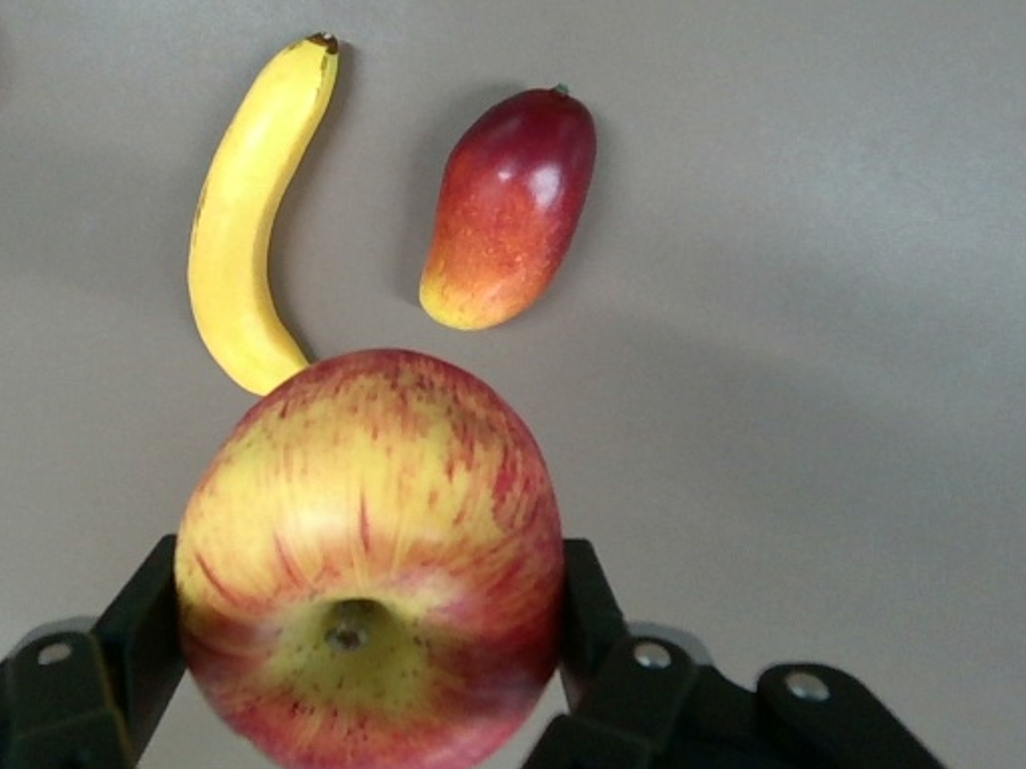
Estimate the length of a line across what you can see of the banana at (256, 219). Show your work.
True size: about 16.4 cm
Edge pixels: (239, 384), (274, 57)
Apparent size = sqrt((274 - 239)^2 + (384 - 57)^2) = 329 px
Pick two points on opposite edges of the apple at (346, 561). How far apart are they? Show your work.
True size: about 6.5 cm
Edge pixels: (175, 561), (563, 561)
Apparent size = 563 - 175 = 388 px
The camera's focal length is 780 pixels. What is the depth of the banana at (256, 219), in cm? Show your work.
Depth = focal length * true size / apparent size = 780 * 16.4 / 329 = 38.9 cm
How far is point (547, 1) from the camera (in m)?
0.377
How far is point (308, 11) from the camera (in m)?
0.388
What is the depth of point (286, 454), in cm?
12.4
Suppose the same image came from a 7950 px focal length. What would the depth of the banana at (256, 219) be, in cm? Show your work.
Depth = focal length * true size / apparent size = 7950 * 16.4 / 329 = 396.3 cm
